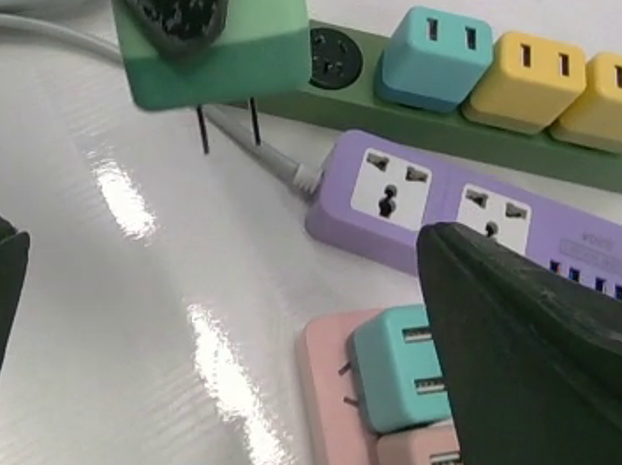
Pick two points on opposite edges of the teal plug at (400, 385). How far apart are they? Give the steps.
True size ≈ 3.9 cm
Endpoints: (384, 311), (409, 426)
Size in pixels = sqrt((409 - 384)^2 + (426 - 311)^2) = 118 px
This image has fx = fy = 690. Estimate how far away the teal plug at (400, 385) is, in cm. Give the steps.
Depth = focal length * true size / size in pixels = 690 * 3.9 / 118 = 22.8 cm
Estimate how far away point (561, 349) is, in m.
0.087
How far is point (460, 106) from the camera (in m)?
0.344
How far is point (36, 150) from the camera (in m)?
0.342
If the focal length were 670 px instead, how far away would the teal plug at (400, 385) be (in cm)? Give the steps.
Depth = focal length * true size / size in pixels = 670 * 3.9 / 118 = 22.1 cm
